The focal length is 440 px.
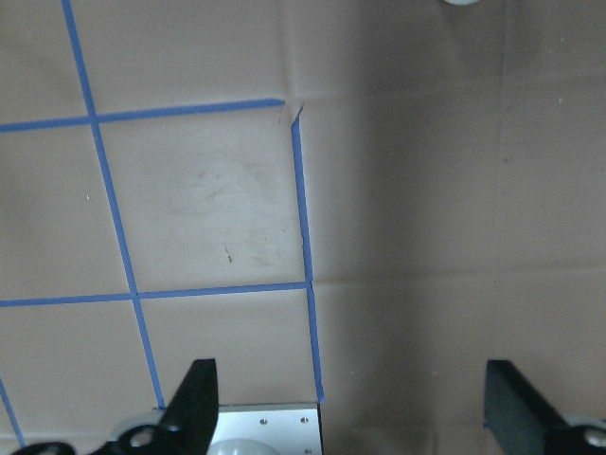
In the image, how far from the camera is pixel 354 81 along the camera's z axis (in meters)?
0.500

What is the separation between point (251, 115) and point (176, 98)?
0.290 ft

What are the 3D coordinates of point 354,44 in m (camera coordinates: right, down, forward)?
(0.048, -0.202, 0.488)

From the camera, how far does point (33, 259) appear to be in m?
0.588

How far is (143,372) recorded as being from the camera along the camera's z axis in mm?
639

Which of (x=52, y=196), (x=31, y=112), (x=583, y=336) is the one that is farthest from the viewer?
(x=583, y=336)

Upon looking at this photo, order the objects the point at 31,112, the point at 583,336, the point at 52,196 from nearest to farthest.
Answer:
the point at 31,112
the point at 52,196
the point at 583,336

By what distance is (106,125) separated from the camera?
1.727 ft

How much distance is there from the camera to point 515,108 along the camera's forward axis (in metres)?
0.504

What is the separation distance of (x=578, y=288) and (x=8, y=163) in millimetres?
739

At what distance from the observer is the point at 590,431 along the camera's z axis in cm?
9.8

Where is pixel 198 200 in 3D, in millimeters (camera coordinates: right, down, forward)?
(-141, -33, 553)

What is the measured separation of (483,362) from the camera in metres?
0.612

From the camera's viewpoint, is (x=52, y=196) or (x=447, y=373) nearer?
(x=52, y=196)

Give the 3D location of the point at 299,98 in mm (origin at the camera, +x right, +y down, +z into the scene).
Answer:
(-13, -148, 509)

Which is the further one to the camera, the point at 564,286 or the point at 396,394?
the point at 396,394

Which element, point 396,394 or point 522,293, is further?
point 396,394

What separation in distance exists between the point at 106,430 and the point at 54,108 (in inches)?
18.84

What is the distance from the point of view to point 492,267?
0.567m

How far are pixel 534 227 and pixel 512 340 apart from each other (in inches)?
6.37

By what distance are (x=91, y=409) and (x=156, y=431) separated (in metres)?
0.677

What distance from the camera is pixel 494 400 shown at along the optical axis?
0.132 metres

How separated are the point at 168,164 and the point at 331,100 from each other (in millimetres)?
212
